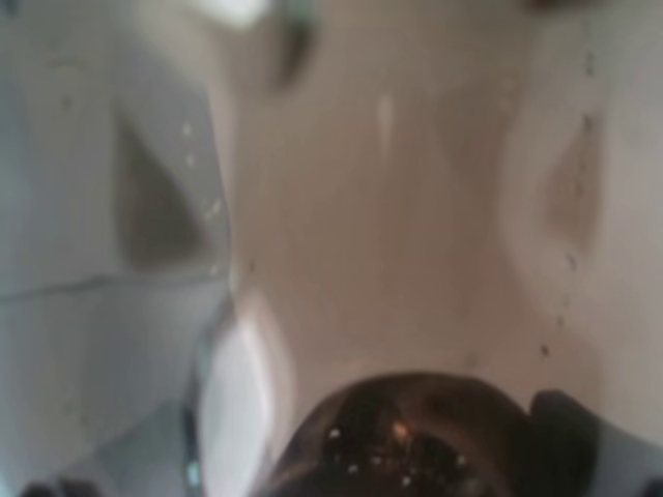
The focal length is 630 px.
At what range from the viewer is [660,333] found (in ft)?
0.652

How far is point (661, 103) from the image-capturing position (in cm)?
19.1

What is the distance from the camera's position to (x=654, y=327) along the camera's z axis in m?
0.200

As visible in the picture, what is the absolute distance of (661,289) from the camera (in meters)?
0.197

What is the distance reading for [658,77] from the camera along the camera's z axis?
0.631ft

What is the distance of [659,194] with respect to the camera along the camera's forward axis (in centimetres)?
19.4
